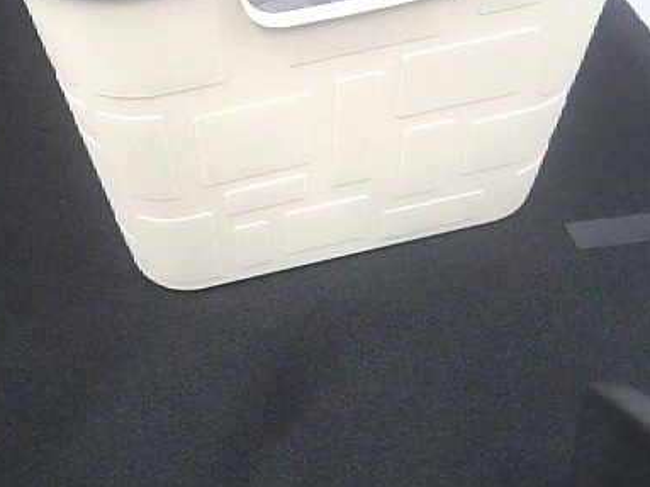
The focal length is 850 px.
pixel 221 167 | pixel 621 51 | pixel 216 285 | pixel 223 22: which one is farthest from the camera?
pixel 621 51

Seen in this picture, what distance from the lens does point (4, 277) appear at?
1.415 ft

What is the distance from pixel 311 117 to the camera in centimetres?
34.3

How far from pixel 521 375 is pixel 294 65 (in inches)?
7.26

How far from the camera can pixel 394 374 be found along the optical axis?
0.40 m

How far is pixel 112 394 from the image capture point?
1.280 feet

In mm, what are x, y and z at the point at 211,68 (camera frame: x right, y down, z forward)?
(-41, -63, 303)

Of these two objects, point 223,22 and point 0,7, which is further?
point 0,7

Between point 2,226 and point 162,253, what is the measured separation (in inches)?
4.47

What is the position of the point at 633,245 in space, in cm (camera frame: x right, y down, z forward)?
(15.6, 0.1, 45.0)

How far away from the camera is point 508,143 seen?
400 mm

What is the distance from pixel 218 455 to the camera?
1.223 ft

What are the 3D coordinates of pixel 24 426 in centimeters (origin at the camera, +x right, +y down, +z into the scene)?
(-13.7, 8.4, 37.9)

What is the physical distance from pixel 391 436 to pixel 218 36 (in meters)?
0.19

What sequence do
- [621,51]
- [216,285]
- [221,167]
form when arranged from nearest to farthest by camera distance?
1. [221,167]
2. [216,285]
3. [621,51]

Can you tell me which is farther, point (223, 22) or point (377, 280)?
point (377, 280)

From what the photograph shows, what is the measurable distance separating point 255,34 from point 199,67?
0.02m

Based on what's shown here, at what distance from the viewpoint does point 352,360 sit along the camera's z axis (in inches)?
15.94

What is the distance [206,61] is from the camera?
0.30 meters

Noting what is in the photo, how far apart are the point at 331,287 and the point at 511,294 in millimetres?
88

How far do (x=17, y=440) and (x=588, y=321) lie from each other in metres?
0.27

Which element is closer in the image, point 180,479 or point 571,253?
point 180,479

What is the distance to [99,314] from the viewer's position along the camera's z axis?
41.8 centimetres
